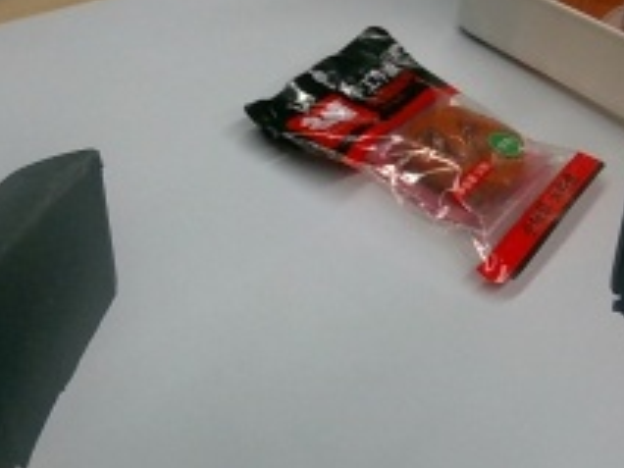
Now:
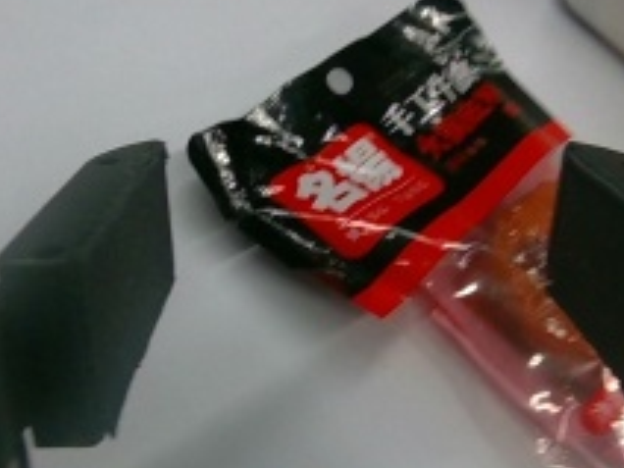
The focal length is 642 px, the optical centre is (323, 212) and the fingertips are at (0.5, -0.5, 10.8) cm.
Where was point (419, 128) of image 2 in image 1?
[367, 94]
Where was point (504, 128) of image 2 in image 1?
[416, 90]
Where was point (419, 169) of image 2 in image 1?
[366, 111]
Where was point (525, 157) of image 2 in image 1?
[425, 101]
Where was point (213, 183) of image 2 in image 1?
[263, 127]
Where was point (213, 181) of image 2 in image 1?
[262, 125]
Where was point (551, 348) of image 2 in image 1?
[442, 179]
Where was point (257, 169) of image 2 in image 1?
[281, 116]
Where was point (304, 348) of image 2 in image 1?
[313, 194]
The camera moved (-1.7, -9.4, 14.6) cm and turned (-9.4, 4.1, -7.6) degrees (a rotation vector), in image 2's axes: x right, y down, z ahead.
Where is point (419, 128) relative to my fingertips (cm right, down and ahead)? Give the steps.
Same point in image 1: (367, 94)
Lens distortion: small
Without the rotation = (367, 94) rotated by (9.4, -4.1, 7.6) degrees = (345, -14)
Shift in y = -14 − 128 = -142 px
Pixels from centre = -14 − 212 = -226 px
Depth = (focal length × move down − pixels from centre × move ahead) ÷ shift = (642 × (-9.4) − (-226) × 14.6) ÷ (-142) = (-6034.8 − (-3299.6)) ÷ (-142) = -2735.2 ÷ (-142) = 19.3 cm
Right of the camera = (x − centre x) × depth ÷ focal length = (419 − 323) × 19.3 ÷ 642 = 2.9 cm
Down from the camera = (y − centre y) × depth ÷ focal length = (128 − 212) × 19.3 ÷ 642 = -2.5 cm
From the fingertips = (right, down, depth) − fingertips = (2.9, -2.5, 19.3) − (0.5, -0.5, 10.8) = (2.4, -2.0, 8.5) cm
Between the fingers? no
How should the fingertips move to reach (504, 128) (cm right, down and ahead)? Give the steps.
Same point in image 1: (416, 90)
Lens distortion: small
Without the rotation = (416, 90) rotated by (9.4, -4.1, 7.6) degrees = (396, -11)
Shift in y = -11 − 128 = -139 px
Pixels from centre = -11 − 212 = -223 px
Depth = (focal length × move down − pixels from centre × move ahead) ÷ shift = (642 × (-9.4) − (-223) × 14.6) ÷ (-139) = (-6034.8 − (-3255.8)) ÷ (-139) = -2779 ÷ (-139) = 20.0 cm
Right of the camera = (x − centre x) × depth ÷ focal length = (504 − 323) × 20.0 ÷ 642 = 5.6 cm
Down from the camera = (y − centre y) × depth ÷ focal length = (128 − 212) × 20.0 ÷ 642 = -2.6 cm
From the fingertips = (right, down, depth) − fingertips = (5.6, -2.6, 20.0) − (0.5, -0.5, 10.8) = (5.1, -2.1, 9.2) cm
Between the fingers? no
